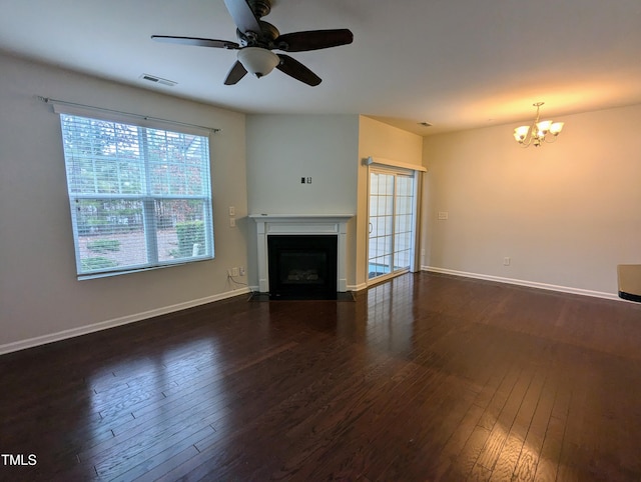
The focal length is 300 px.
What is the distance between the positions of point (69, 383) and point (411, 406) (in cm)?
258

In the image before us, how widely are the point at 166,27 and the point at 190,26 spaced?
0.58 feet

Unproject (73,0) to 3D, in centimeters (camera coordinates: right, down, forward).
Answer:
(-156, -152, 188)

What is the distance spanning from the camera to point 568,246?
4.53 m

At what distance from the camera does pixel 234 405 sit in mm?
2051

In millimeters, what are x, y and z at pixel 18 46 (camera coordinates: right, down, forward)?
(-2466, -1591, 2426)

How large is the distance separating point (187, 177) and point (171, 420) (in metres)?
2.86

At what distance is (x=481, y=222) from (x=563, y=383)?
3.50m

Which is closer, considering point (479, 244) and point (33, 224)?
point (33, 224)

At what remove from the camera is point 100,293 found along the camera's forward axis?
3242 millimetres

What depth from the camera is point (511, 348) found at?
285 cm

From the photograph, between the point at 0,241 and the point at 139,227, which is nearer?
the point at 0,241

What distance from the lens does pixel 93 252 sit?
10.3 feet

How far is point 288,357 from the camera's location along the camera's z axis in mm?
2680

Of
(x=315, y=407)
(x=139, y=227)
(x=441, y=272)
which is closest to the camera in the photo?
(x=315, y=407)

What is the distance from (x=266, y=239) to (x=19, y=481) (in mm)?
3243

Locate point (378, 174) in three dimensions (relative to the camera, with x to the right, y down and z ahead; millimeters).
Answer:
(980, -1133, 5055)

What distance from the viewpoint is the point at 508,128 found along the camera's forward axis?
4.90 meters

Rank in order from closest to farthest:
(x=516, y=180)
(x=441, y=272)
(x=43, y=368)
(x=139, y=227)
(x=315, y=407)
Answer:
(x=315, y=407)
(x=43, y=368)
(x=139, y=227)
(x=516, y=180)
(x=441, y=272)

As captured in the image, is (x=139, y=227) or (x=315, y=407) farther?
(x=139, y=227)

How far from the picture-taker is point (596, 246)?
14.1 ft

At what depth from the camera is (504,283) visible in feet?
16.7

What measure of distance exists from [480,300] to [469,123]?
2.86m
